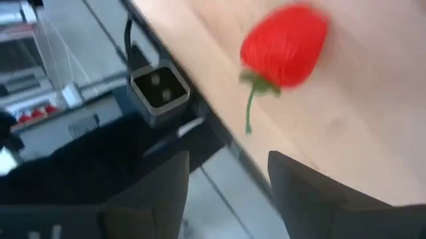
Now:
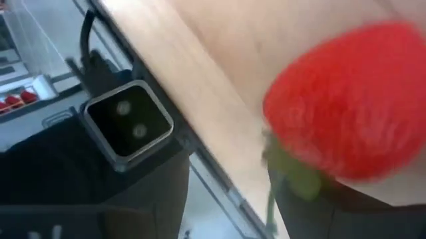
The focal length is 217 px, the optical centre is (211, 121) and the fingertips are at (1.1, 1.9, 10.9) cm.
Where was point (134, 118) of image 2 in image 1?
[163, 85]
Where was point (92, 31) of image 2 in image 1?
[131, 31]
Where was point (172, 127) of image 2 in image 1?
[188, 93]
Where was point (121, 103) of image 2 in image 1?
[154, 77]
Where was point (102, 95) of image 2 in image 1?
[142, 72]
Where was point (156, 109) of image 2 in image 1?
[177, 81]
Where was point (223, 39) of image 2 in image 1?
[221, 27]
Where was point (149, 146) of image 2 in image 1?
[173, 103]
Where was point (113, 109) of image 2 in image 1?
[149, 81]
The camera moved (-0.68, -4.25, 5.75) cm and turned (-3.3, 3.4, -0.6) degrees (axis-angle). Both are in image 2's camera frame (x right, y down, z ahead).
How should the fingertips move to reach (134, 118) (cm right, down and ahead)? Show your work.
Same point in image 1: (163, 85)
Lens distortion: small
Without the rotation = (163, 85) rotated by (3.3, -3.4, 0.6) degrees = (149, 71)
Parallax in y = 71 - 118 = -47 px
Pixels from centre = 71 - 121 = -50 px
Depth = (focal length * move down - pixels from centre * move ahead) / parallax = (217 * (-4.25) - (-50) * 5.75) / (-47) = (-922.25 - (-287.5)) / (-47) = -634.75 / (-47) = 13.5 cm
Right of the camera = (x - centre x) * depth / focal length = (134 - 211) * 13.5 / 217 = -4.8 cm
Down from the camera = (y - centre y) * depth / focal length = (118 - 121) * 13.5 / 217 = -0.2 cm
Offset = (right, down, depth) - fingertips = (-4.8, -0.2, 13.5) - (1.1, 1.9, 10.9) = (-5.9, -2.1, 2.6) cm
Between the fingers? no
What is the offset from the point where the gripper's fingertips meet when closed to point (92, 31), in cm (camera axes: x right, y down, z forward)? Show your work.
Same point in image 1: (131, 31)
Lens distortion: small
Without the rotation = (131, 31) rotated by (3.3, -3.4, 0.6) degrees = (115, 13)
Parallax in x = 115 - 92 = 23 px
Pixels from centre = 115 - 211 = -96 px
Depth = (focal length * move right - pixels from centre * move ahead) / parallax = (217 * (-0.68) - (-96) * 5.75) / 23 = (-147.56 - (-552)) / 23 = 404.44 / 23 = 17.6 cm
Right of the camera = (x - centre x) * depth / focal length = (92 - 211) * 17.6 / 217 = -9.7 cm
Down from the camera = (y - centre y) * depth / focal length = (31 - 121) * 17.6 / 217 = -7.3 cm
Offset = (right, down, depth) - fingertips = (-9.7, -7.3, 17.6) - (1.1, 1.9, 10.9) = (-10.8, -9.2, 6.7) cm
Between the fingers? no
